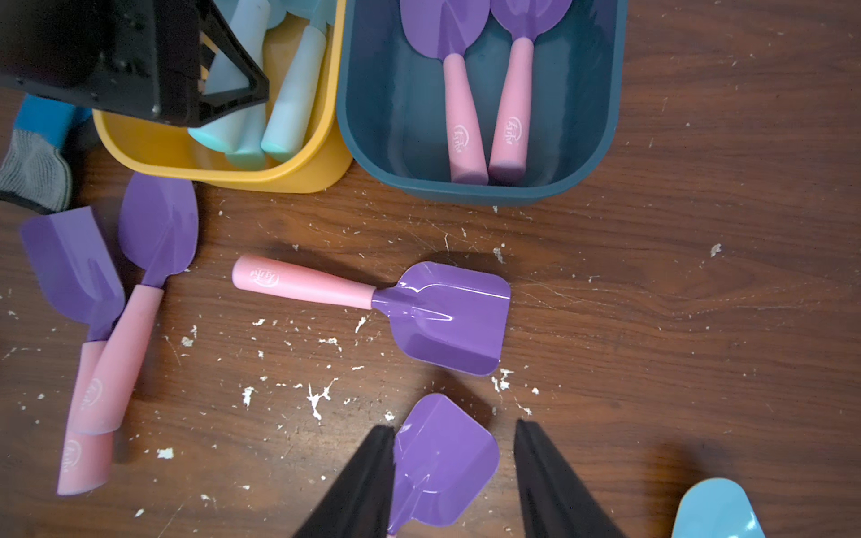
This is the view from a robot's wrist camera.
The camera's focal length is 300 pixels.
If a cursor that belongs on the purple shovel at <444, 25> sat on the pink handle at <261, 275> instead, which way would it be off, left or right?
(A) right
(B) left
Answer: (B)
Hooking the pink handle at <261, 275> and towing it leftward across the picture would take it which way, toward the centre or away from the centre?
(A) away from the centre
(B) toward the centre
Answer: (A)
